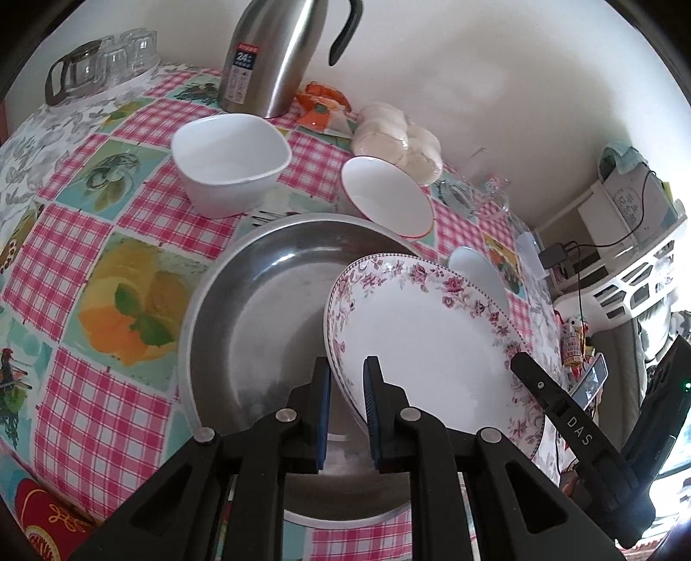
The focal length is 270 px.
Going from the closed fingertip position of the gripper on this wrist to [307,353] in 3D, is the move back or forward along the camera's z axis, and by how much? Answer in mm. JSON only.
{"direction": "forward", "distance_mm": 64}

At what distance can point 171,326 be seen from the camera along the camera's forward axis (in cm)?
17.7

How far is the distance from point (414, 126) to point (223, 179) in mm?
316

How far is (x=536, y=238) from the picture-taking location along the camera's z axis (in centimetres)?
61.2

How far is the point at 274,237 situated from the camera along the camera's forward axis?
18.5 centimetres

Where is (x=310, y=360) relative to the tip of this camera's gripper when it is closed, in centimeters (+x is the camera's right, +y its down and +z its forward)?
(-2.5, 1.3, 6.3)

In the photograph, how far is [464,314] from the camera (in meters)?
0.211

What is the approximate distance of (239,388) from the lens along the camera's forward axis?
6.32 inches

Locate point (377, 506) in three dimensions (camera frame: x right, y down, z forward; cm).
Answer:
(2.1, 13.5, 12.9)

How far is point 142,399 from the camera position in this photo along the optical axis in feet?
0.473

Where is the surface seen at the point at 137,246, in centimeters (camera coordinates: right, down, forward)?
(-18.7, -4.6, 18.3)

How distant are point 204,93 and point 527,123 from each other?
65.9cm

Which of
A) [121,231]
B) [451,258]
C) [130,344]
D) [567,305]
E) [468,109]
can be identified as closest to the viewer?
[130,344]

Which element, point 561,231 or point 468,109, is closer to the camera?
point 468,109

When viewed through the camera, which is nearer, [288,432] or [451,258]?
[288,432]

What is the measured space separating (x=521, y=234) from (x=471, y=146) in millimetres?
237

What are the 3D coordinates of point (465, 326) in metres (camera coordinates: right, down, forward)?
(0.103, 0.025, 0.209)

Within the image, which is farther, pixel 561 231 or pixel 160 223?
pixel 561 231

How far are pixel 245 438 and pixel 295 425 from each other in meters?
0.017

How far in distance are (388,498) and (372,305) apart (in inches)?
5.37

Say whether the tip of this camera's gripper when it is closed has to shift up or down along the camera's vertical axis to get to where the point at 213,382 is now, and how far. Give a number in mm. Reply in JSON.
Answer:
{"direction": "down", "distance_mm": 19}

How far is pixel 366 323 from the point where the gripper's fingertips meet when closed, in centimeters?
5.0

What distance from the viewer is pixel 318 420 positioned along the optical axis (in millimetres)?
77

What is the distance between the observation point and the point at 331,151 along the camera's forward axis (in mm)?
341

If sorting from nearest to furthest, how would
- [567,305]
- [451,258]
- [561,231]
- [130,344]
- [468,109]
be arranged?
[130,344] < [451,258] < [468,109] < [567,305] < [561,231]

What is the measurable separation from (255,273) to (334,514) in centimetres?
17.4

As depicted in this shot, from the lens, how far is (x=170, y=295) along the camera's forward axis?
185 millimetres
